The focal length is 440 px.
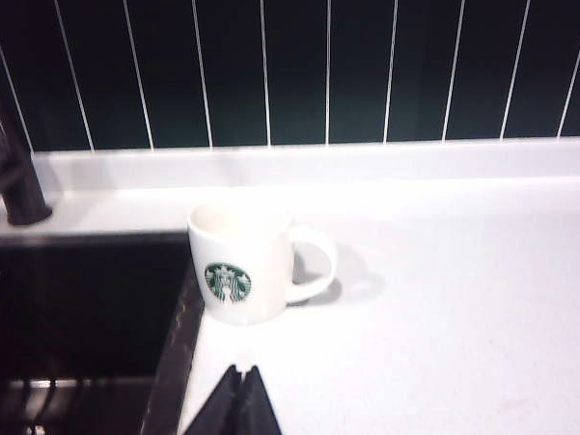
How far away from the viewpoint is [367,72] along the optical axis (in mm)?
537

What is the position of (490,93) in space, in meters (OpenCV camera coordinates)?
(0.251, -0.156, 0.551)

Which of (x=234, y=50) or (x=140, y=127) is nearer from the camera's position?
(x=234, y=50)

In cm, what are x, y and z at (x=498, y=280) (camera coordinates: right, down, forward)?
(19.6, 5.9, 41.5)

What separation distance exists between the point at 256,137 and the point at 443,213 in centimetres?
25.4

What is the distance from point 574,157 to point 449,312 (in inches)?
14.07

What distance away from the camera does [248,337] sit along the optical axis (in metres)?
0.359

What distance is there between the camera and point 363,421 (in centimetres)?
29.3

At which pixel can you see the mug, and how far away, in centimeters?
[241, 263], 33.2 centimeters

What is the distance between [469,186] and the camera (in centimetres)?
59.0

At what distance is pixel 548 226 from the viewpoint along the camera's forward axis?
0.499 m

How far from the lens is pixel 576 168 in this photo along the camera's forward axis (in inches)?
23.38

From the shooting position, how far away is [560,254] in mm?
451

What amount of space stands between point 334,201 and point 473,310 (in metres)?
0.232

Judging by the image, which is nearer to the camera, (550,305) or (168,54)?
(550,305)

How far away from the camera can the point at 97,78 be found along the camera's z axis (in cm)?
53.3

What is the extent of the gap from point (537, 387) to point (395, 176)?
33.3 centimetres

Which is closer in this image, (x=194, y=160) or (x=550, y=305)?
(x=550, y=305)
